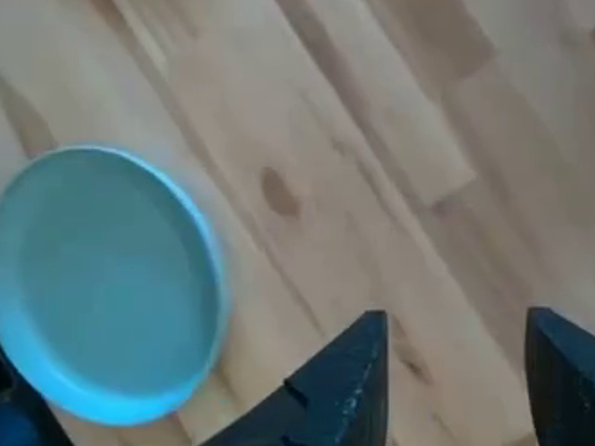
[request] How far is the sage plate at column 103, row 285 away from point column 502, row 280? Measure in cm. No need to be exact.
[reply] 27 cm
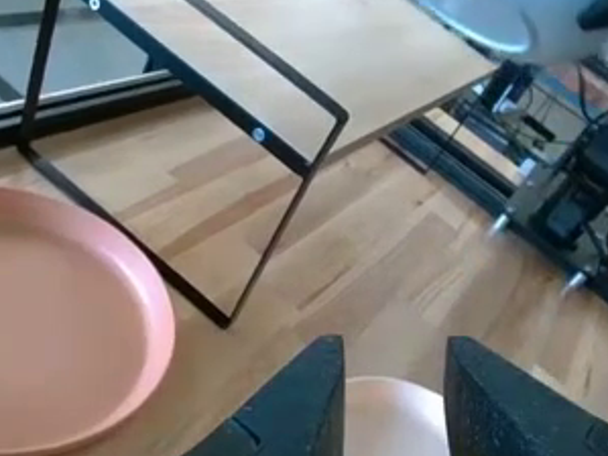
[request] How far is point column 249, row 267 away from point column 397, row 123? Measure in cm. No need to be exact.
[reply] 16 cm
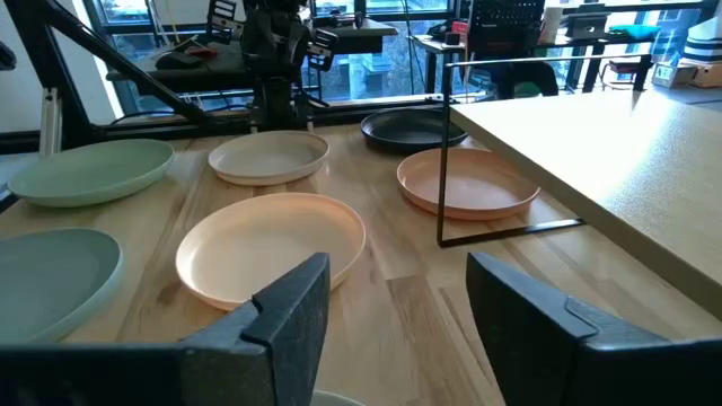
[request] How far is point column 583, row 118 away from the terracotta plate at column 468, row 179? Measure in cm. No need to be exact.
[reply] 24 cm
